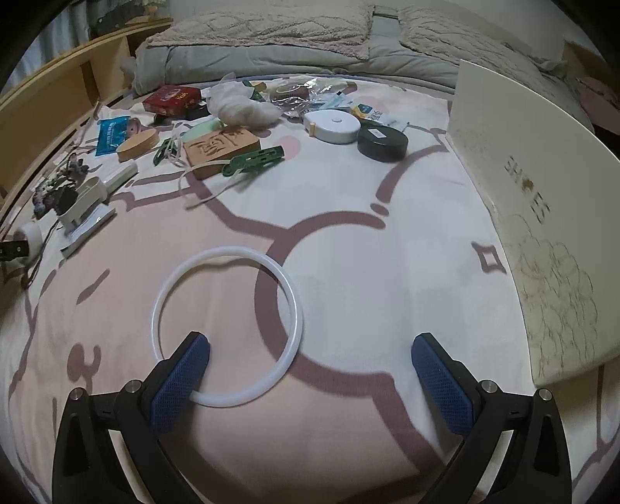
Find the distance between the spot at (185, 197) and the camera. Round it. Tell me briefly. Looks like 16 cm.
What's the range from the camera to the spot at (336, 468)? Round it. Tell me briefly. Looks like 7 cm.
Can you tell how far the spot at (202, 105) is from the camera? Round it. Answer in a sentence. The camera is 27 cm from the spot at (202, 105).
What's the distance to the spot at (477, 223) from the camera position? Round it. Tell me briefly. Roughly 15 cm.
How much distance separates the camera from the spot at (335, 418)? Round it. Tell me briefly. Maybe 8 cm.
How far from the camera would you say the spot at (455, 110) is? Round it. Tell me briefly. 20 cm from the camera.
